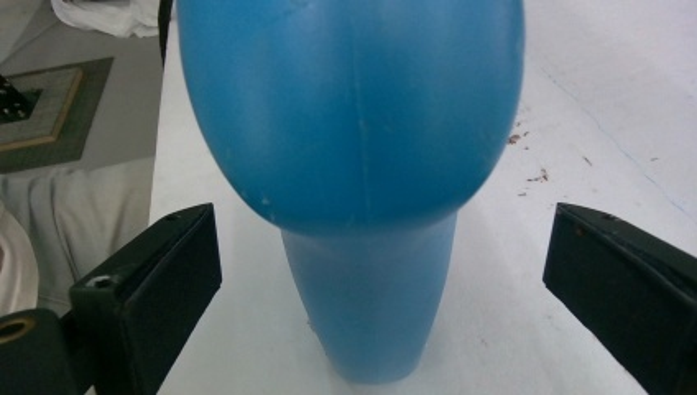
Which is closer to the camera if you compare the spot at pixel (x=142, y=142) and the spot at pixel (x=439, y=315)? the spot at pixel (x=439, y=315)
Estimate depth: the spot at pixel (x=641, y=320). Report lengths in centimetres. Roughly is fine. about 7 cm
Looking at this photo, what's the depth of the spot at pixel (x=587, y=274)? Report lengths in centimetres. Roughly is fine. about 8 cm
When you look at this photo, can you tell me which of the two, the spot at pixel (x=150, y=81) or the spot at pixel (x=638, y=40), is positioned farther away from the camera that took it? the spot at pixel (x=150, y=81)
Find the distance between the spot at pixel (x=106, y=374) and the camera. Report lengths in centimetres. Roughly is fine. about 6 cm
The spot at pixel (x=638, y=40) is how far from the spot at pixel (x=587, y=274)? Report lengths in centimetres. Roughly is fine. about 31 cm
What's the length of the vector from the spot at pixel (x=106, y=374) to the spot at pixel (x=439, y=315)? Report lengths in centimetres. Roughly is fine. about 15 cm
